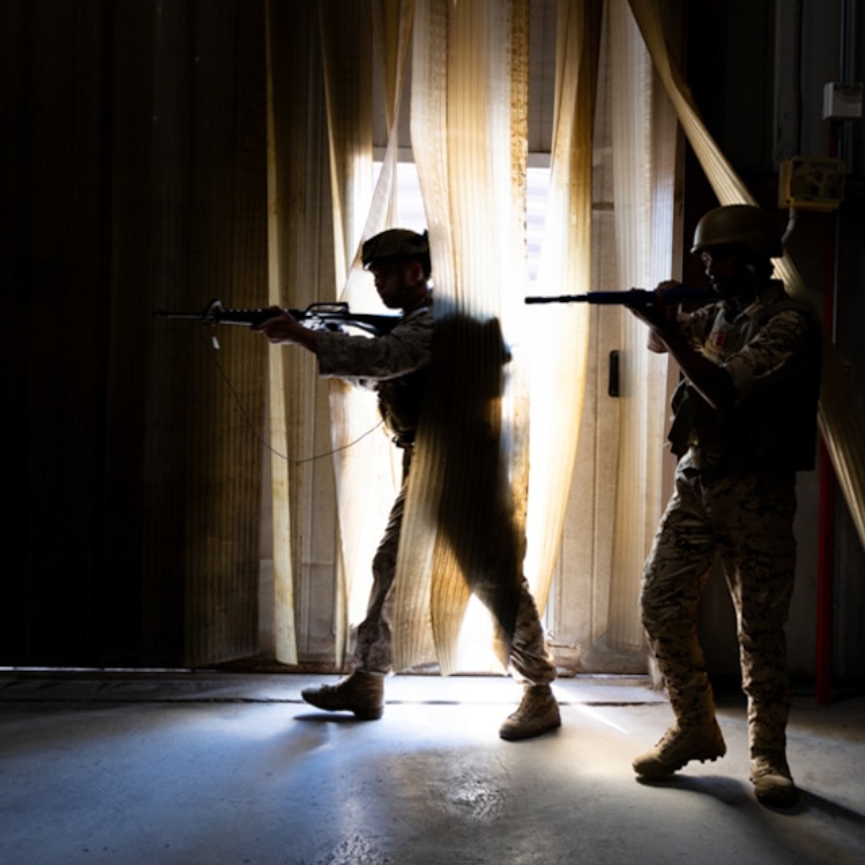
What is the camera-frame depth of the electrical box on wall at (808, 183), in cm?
355.3
